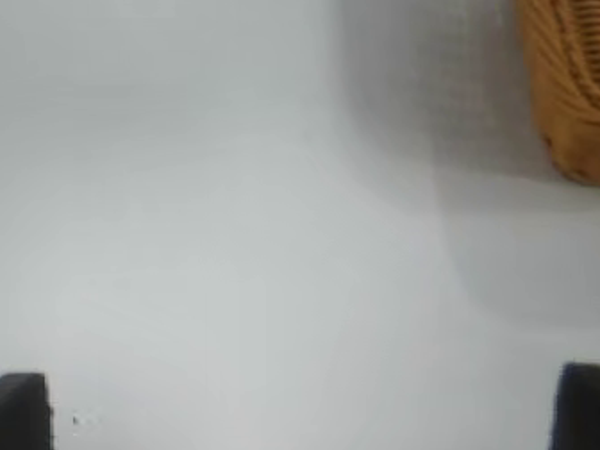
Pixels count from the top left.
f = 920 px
the surface at (143, 63) distance from viewpoint: 17in
the surface at (508, 56)/the surface at (47, 220) closer to camera: the surface at (47, 220)
sensor-to-surface at (79, 256) distance: 15in
the surface at (49, 200) range from camera: 16in
distance between the surface at (49, 200) and the surface at (143, 63): 3in
the surface at (104, 8) depth: 18in
